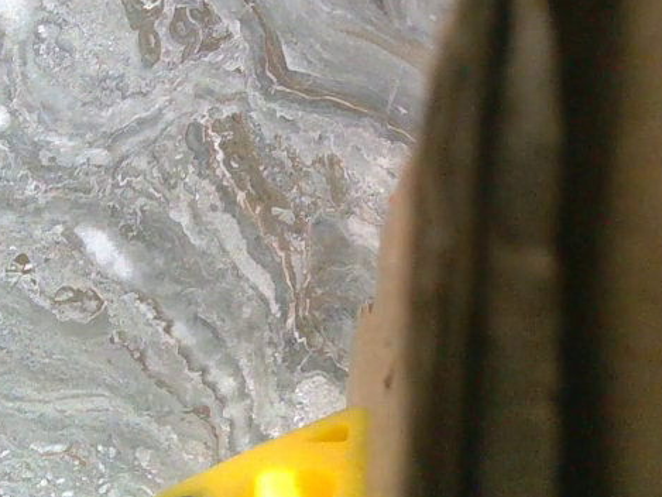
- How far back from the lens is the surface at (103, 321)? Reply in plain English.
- Roughly 26.8 cm.
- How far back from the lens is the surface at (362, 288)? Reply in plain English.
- Roughly 35.9 cm.
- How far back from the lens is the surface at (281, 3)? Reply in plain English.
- Roughly 30.8 cm.
